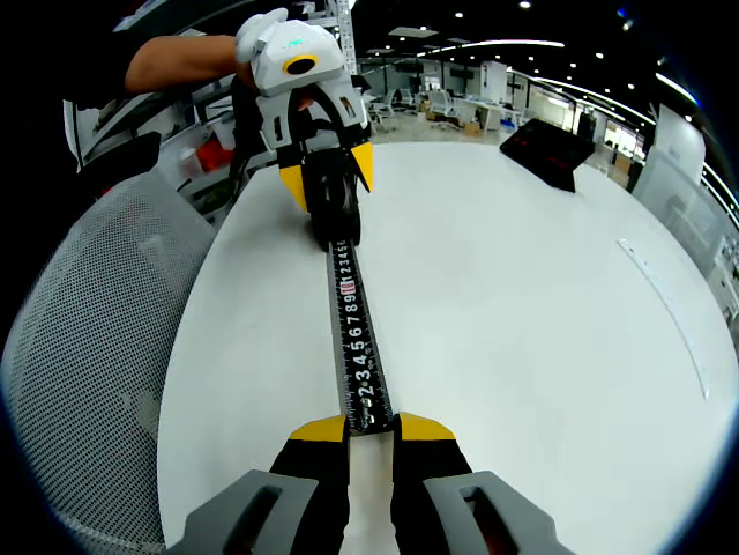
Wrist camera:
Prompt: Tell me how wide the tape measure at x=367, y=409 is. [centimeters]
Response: I'd put it at 2.4 cm.

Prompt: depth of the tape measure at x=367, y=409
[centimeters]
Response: Roughly 11.8 cm.

